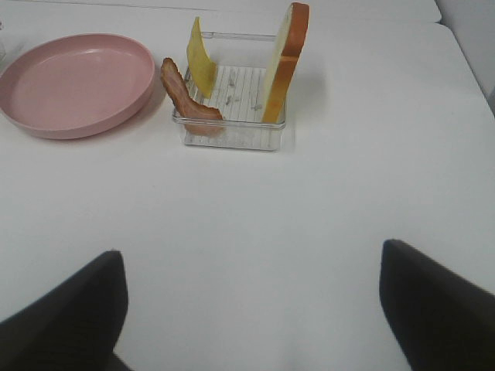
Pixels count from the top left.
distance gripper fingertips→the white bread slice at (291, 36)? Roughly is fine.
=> 35 cm.
